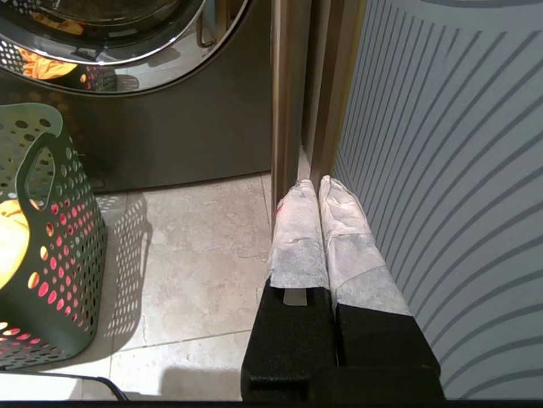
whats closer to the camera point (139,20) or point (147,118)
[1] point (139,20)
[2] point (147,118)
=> 1
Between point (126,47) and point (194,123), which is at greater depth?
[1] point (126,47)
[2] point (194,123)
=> 2
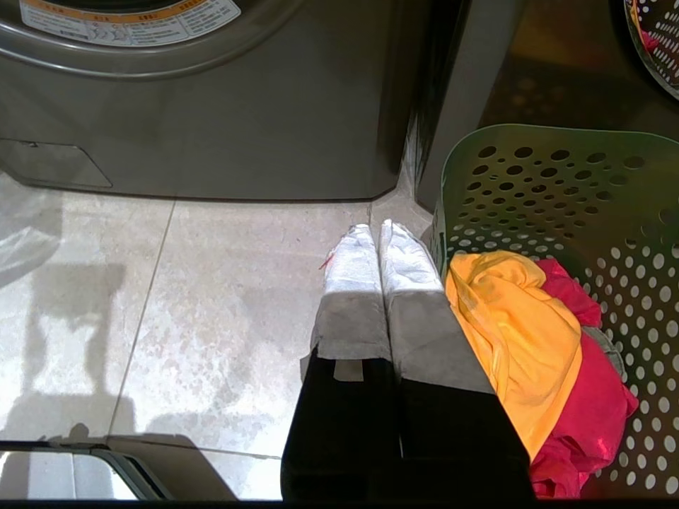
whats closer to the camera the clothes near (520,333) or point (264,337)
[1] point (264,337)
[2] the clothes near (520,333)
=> 2
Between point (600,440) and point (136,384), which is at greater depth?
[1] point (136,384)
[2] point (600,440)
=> 1
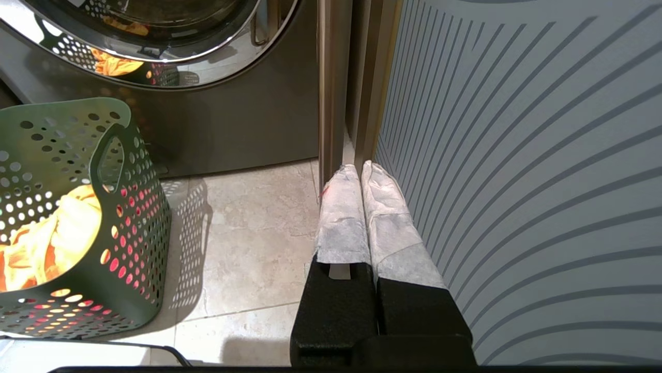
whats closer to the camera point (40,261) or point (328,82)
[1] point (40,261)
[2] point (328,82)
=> 2
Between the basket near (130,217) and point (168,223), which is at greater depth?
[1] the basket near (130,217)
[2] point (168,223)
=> 2
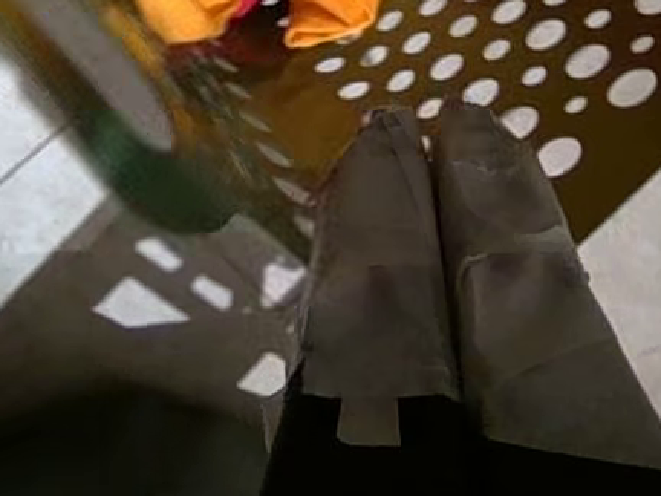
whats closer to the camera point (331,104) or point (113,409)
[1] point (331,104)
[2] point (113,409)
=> 1
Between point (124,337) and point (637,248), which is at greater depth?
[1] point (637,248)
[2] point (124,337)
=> 1
